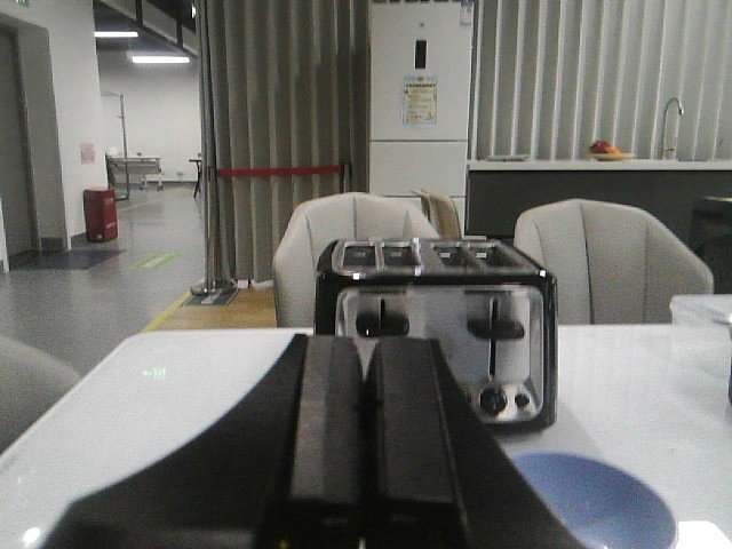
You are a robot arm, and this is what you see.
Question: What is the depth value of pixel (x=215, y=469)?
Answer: ~2.8 in.

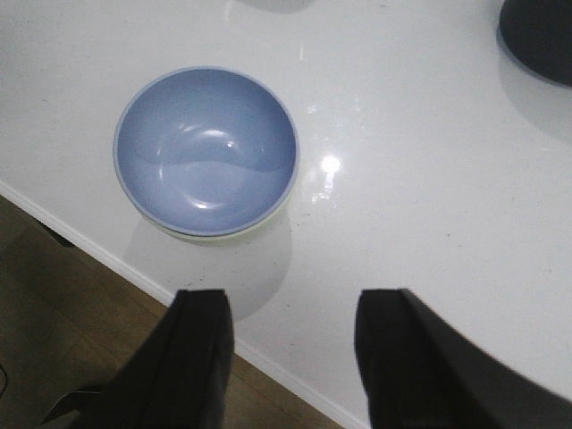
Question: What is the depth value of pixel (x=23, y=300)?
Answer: ~43.9 in.

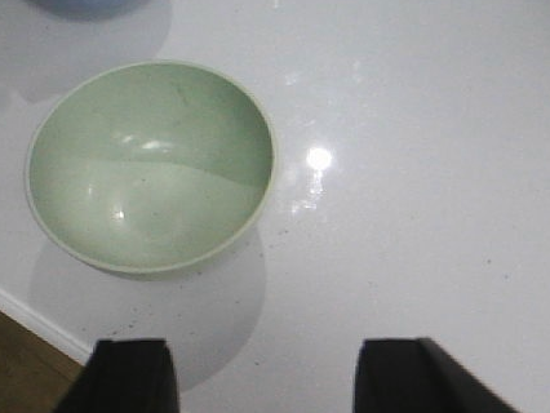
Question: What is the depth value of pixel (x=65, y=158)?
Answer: ~14.0 in.

